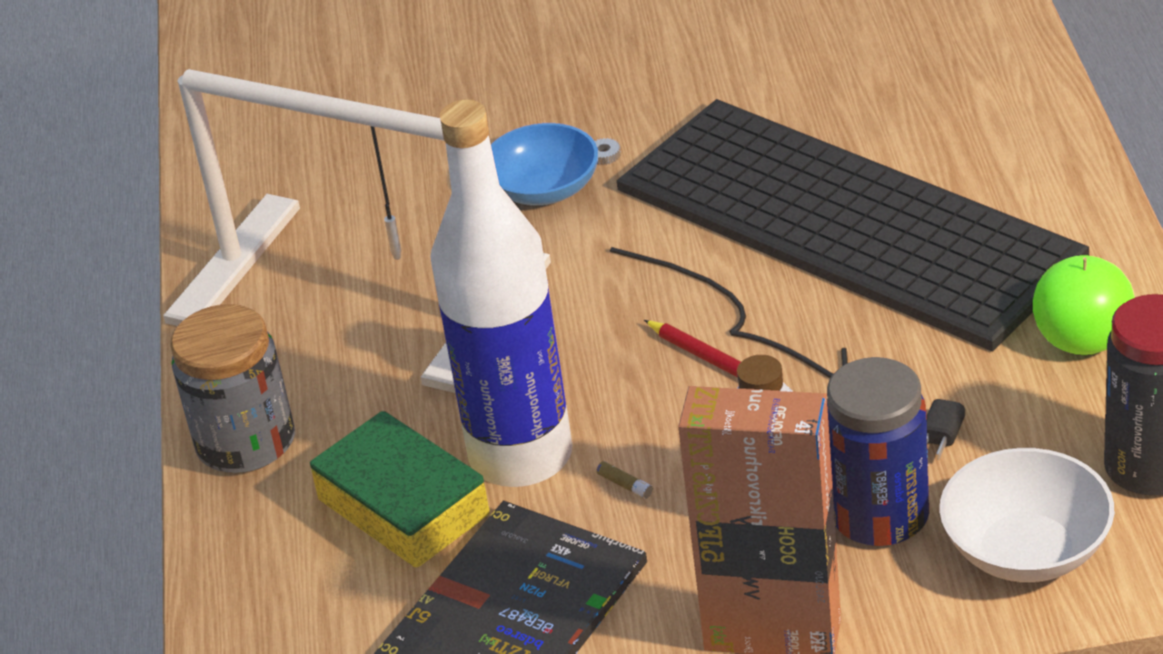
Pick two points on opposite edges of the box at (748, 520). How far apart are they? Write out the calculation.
Real span ≈ 9.0 cm
Edge pixels: (690, 524), (833, 515)
Apparent span = sqrt((833 - 690)^2 + (524 - 515)^2) = 143 px
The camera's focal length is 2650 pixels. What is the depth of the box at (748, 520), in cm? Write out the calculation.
Distance from the camera = focal length * real span / apparent span = 2650 * 9.0 / 143 = 166.8 cm
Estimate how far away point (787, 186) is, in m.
2.087
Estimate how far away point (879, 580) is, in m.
1.779
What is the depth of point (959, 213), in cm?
203.9
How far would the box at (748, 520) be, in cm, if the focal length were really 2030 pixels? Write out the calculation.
Distance from the camera = focal length * real span / apparent span = 2030 * 9.0 / 143 = 127.8 cm
